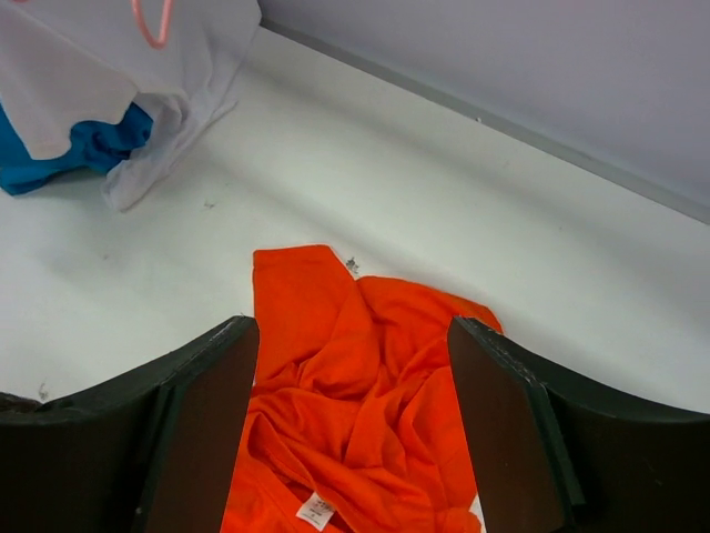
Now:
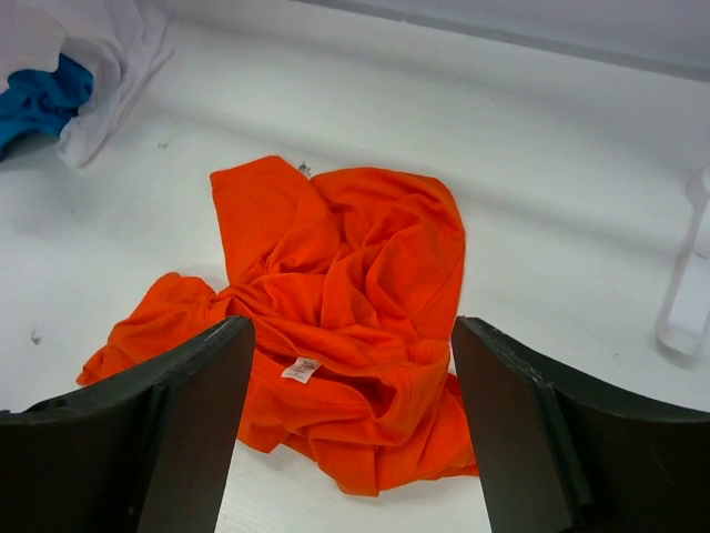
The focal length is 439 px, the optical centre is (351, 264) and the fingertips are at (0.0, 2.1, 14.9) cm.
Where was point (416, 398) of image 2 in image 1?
out of view
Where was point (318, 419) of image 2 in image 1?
out of view
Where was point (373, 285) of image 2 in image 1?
[407, 426]
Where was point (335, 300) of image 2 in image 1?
[365, 434]
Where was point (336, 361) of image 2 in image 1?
[357, 510]
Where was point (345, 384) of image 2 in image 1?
out of view
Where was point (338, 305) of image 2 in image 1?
[367, 442]
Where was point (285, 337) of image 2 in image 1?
[306, 469]
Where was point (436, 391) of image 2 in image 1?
out of view
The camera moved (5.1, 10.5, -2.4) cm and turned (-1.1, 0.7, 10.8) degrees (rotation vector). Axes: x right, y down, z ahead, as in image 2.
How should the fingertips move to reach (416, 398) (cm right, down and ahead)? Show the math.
Match in image 1: out of view, so can't triangulate
Estimated depth ≈ 32.5 cm
Right of the camera = (x − centre x) × depth / focal length = (416 − 351) × 32.5 / 439 = 4.8 cm
Down from the camera = (y − centre y) × depth / focal length = (398 − 264) × 32.5 / 439 = 9.9 cm
From the fingertips = (right, down, depth) − fingertips = (4.8, 9.9, 32.5) − (0.0, 2.1, 14.9) = (4.8, 7.8, 17.6) cm
Is that point where the fingertips would close? no
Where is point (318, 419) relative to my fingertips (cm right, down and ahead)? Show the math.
Match in image 1: out of view, so can't triangulate
Estimated depth ≈ 35.2 cm
Right of the camera = (x − centre x) × depth / focal length = (318 − 351) × 35.2 / 439 = -2.6 cm
Down from the camera = (y − centre y) × depth / focal length = (419 − 264) × 35.2 / 439 = 12.4 cm
From the fingertips = (right, down, depth) − fingertips = (-2.6, 12.4, 35.2) − (0.0, 2.1, 14.9) = (-2.6, 10.3, 20.3) cm
Is that point where the fingertips would close? no
